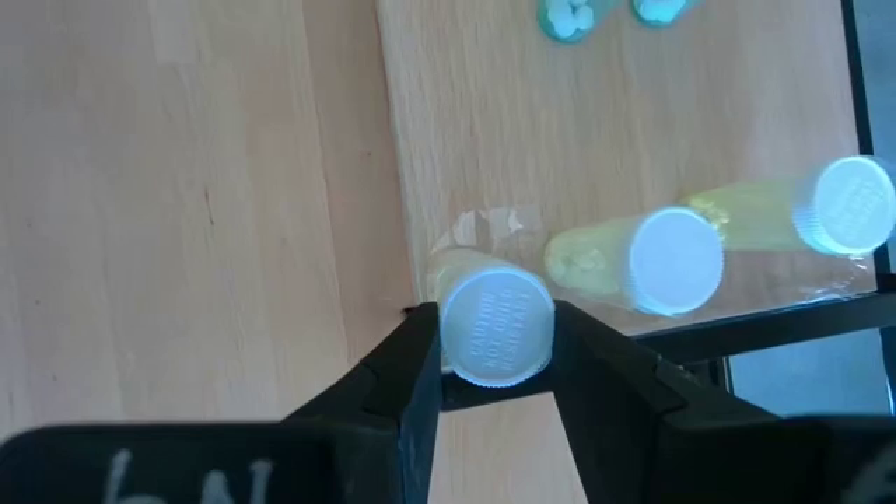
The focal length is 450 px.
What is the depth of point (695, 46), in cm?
18.2
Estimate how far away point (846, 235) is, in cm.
12.3
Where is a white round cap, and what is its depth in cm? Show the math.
Position in the image: (496, 308)
Edges: (497, 266), (497, 387)
Apparent size = 387 - 266 = 121 px
True size ~ 2.7 cm
Distance = focal length * true size / apparent size = 450 * 2.7 / 121 = 10.0 cm
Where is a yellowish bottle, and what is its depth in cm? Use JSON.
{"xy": [826, 212], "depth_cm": 12.2}
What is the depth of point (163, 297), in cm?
28.6
